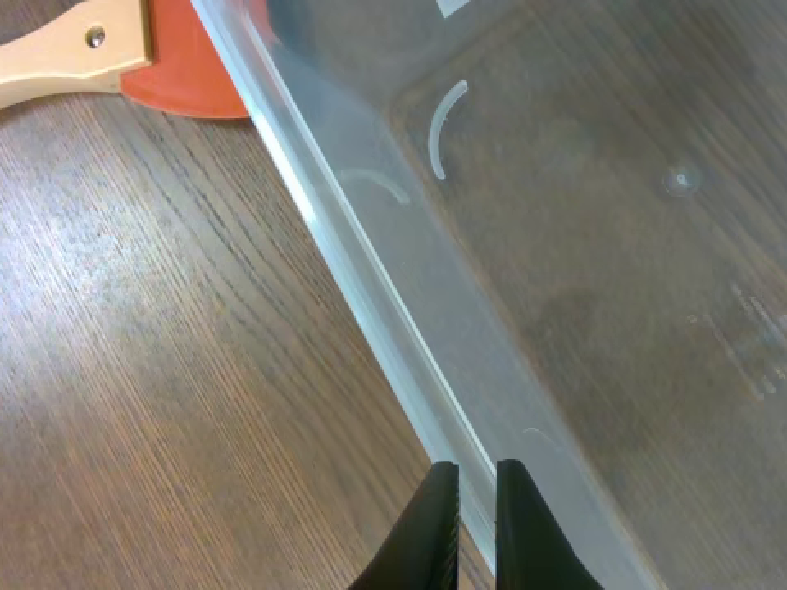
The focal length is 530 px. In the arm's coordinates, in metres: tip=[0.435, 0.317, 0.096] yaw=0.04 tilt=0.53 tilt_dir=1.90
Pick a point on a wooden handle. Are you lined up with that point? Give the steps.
Wooden handle: pixel (72, 58)
Spot straight below the gripper: (517, 410)
Error right in the picture ≈ -0.190 m
Error up in the picture ≈ 0.146 m
Picture right, in the arm's axes = (cos(yaw), sin(yaw)) = (cos(0.04), sin(0.04)) = (0.999, 0.040)
Picture up, in the arm's axes = (-sin(yaw), cos(yaw)) = (-0.040, 0.999)
Move = error right × picture right + error up × picture up = -0.190 × (0.999, 0.040) + 0.146 × (-0.040, 0.999) = (-0.196, 0.138) m
Goal = tip + move = (0.435, 0.317) + (-0.196, 0.138) = (0.239, 0.455) m
Distance to move = √((-0.196)² + 0.138²) = 0.240 m
Lined up (within 0.02 m)? 0.240 ≥ 0.02, so no
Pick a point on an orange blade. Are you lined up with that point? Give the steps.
Orange blade: pixel (182, 84)
Spot straight below the gripper: (517, 410)
Error right in the picture ≈ -0.138 m
Error up in the picture ≈ 0.131 m
Picture right, in the arm's axes = (cos(yaw), sin(yaw)) = (cos(0.04), sin(0.04)) = (0.999, 0.040)
Picture up, in the arm's axes = (-sin(yaw), cos(yaw)) = (-0.040, 0.999)
Move = error right × picture right + error up × picture up = -0.138 × (0.999, 0.040) + 0.131 × (-0.040, 0.999) = (-0.143, 0.125) m
Goal = tip + move = (0.435, 0.317) + (-0.143, 0.125) = (0.292, 0.442) m
Distance to move = √((-0.143)² + 0.125²) = 0.190 m
Lined up (within 0.02 m)? 0.190 ≥ 0.02, so no
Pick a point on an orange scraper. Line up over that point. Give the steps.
Orange scraper: pixel (123, 46)
Spot straight below the gripper: (517, 410)
Error right in the picture ≈ -0.164 m
Error up in the picture ≈ 0.148 m
Picture right, in the arm's axes = (cos(yaw), sin(yaw)) = (cos(0.04), sin(0.04)) = (0.999, 0.040)
Picture up, in the arm's axes = (-sin(yaw), cos(yaw)) = (-0.040, 0.999)
Move = error right × picture right + error up × picture up = -0.164 × (0.999, 0.040) + 0.148 × (-0.040, 0.999) = (-0.170, 0.141) m
Goal = tip + move = (0.435, 0.317) + (-0.170, 0.141) = (0.265, 0.458) m
Distance to move = √((-0.170)² + 0.141²) = 0.221 m
Already lined up (within 0.02 m)? 0.221 ≥ 0.02, so no
